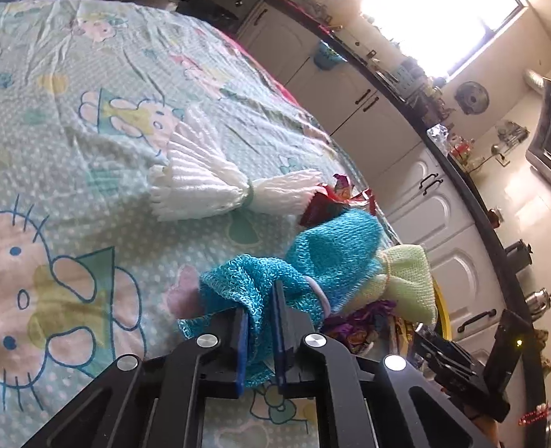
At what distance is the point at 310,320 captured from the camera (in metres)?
0.10

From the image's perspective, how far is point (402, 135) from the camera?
4.485ft

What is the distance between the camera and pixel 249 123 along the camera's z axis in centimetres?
28.1

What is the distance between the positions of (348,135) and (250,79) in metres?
1.24

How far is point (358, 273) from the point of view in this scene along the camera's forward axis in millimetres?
158

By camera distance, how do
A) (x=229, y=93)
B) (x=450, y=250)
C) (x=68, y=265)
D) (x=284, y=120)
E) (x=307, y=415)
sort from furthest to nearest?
(x=450, y=250)
(x=284, y=120)
(x=229, y=93)
(x=307, y=415)
(x=68, y=265)

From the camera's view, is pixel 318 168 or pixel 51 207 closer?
pixel 51 207

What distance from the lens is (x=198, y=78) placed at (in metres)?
0.27

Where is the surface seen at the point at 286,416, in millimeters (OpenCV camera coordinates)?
(9, 115, 122)

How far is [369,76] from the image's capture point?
1214 millimetres

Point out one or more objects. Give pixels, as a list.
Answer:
- red wrapper (336,199)
- white foam net (199,178)
- blue foam net sleeve (323,253)

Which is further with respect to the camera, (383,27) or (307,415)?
(383,27)

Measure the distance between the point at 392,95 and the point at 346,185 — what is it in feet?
4.27

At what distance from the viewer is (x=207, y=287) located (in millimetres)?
120

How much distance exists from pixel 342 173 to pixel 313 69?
1.20 metres

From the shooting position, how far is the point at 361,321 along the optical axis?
0.19 meters

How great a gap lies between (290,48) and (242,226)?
1447 mm

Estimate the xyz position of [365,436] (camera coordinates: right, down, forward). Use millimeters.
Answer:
(21, 47, 40)
